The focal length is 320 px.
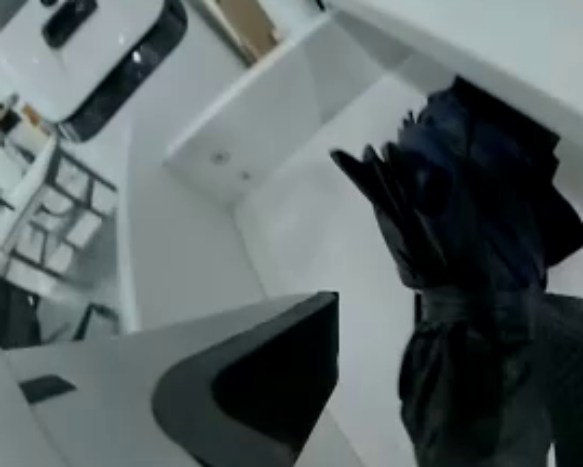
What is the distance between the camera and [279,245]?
0.980 ft

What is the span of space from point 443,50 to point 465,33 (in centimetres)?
1.4

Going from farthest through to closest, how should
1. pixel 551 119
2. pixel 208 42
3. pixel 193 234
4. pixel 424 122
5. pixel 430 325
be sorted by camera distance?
1. pixel 208 42
2. pixel 193 234
3. pixel 424 122
4. pixel 430 325
5. pixel 551 119

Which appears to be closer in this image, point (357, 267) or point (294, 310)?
point (294, 310)

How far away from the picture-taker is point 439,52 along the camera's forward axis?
0.406ft

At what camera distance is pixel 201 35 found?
101.9 cm

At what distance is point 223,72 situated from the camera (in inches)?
44.45

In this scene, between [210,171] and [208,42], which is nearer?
[210,171]

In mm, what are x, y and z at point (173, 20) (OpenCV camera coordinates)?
(-415, -605, 938)

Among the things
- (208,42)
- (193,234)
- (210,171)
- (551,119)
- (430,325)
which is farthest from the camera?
(208,42)

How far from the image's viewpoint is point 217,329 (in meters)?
0.082

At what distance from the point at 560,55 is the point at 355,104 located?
0.233m

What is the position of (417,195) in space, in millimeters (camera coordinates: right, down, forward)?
(56, -16, 143)

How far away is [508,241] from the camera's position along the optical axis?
12.7 cm

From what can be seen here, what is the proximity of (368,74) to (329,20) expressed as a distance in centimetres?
6.8

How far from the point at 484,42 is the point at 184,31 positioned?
111.1 centimetres

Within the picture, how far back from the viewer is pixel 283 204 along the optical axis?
0.309m

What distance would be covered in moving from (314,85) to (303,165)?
0.074 meters

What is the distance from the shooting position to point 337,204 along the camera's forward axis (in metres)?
0.275

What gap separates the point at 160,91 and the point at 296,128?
0.967 metres

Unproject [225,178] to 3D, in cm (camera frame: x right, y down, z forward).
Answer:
(-6.1, -4.8, 31.6)

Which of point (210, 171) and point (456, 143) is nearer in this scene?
point (456, 143)

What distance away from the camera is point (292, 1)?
315mm
